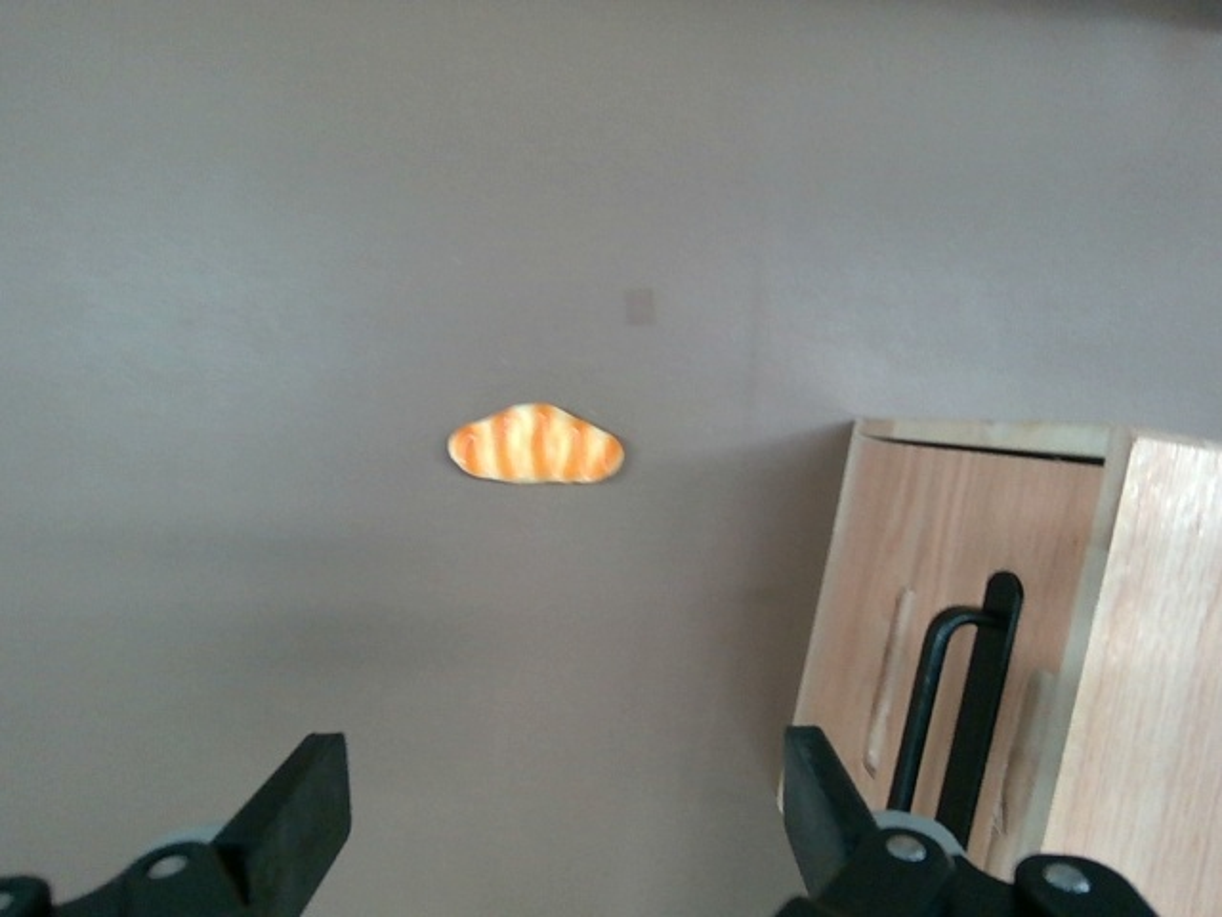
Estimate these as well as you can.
Query: So the gripper opens to 9.9 cm. Is the roll at column 537, row 442 narrow enough for it?
Result: Yes.
Query: In the wrist camera image, does the top drawer at column 1045, row 640 need to be moved right or left to be at the roll at column 537, row 442?
Result: left
Query: On screen, is the top drawer at column 1045, row 640 positioned down or up compared with the roll at column 537, row 442?
Result: down
Query: which direction in depth does the roll at column 537, row 442 travel to get to the top drawer at column 1045, row 640: farther from the camera or closer to it?
Result: closer
